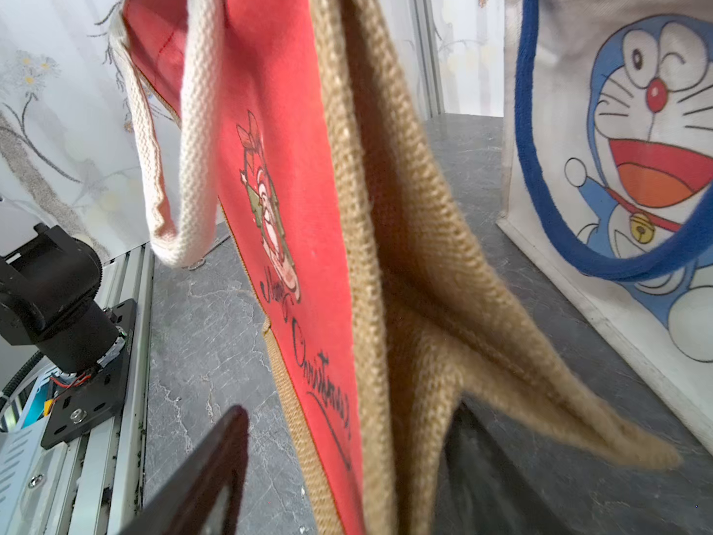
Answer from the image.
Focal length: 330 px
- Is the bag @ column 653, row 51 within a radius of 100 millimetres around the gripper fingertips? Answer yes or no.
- no
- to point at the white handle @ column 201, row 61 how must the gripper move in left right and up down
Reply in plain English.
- The horizontal and vertical correction to target the white handle @ column 201, row 61 is 45 millimetres to the left and 88 millimetres up.
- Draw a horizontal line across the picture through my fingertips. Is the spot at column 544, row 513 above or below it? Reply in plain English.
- In the picture, the spot at column 544, row 513 is below the fingertips.
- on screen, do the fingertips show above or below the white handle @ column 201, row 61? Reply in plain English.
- The fingertips appear below the white handle @ column 201, row 61 in the photo.
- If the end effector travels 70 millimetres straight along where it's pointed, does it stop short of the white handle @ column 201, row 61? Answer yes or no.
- no
